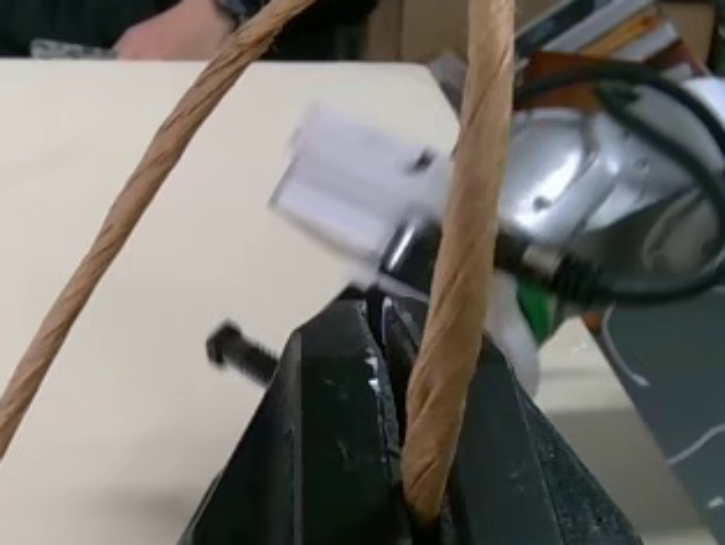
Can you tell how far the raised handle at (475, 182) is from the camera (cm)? Depth: 6.3 centimeters.
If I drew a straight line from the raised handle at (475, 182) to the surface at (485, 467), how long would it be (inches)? I'd say 0.8 inches.
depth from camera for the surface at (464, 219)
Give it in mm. Around 64 millimeters.
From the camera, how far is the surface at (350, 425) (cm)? The surface at (350, 425) sits about 7.0 centimeters away.
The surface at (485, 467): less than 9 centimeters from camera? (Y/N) Y
